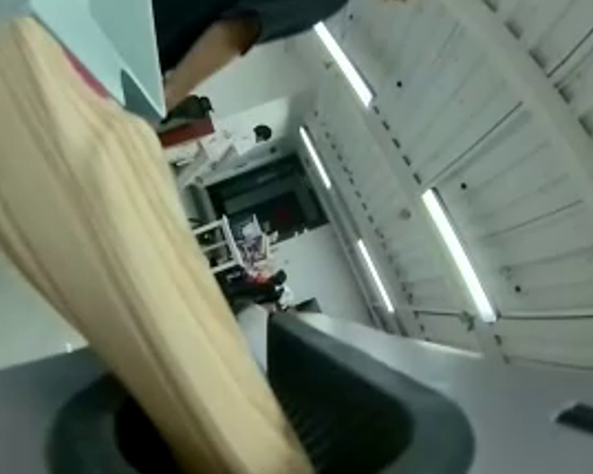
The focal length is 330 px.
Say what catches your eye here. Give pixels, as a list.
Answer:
- handle (122, 278)

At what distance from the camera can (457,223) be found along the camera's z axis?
3236 mm

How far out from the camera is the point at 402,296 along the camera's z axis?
502.5 cm

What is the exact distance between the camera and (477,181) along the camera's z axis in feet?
8.83

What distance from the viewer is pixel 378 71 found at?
326.5 centimetres

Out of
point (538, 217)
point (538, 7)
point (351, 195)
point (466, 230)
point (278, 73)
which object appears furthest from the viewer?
point (351, 195)

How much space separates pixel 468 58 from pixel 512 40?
1.540ft

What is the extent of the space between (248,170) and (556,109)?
4.20 m

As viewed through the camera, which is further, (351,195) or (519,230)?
(351,195)

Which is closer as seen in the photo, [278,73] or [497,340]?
[497,340]

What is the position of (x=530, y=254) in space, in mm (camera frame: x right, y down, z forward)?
(1820, 205, 2443)

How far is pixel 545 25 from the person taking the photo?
1.43 m

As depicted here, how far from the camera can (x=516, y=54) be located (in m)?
1.64

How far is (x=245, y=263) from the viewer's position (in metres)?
3.94

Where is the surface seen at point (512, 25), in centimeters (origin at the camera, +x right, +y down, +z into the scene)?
(137.3, -119.5, 162.0)

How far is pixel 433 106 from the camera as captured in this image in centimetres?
275.6

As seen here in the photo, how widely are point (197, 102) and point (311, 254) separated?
9.465ft

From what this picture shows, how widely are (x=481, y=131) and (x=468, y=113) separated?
6.96 inches
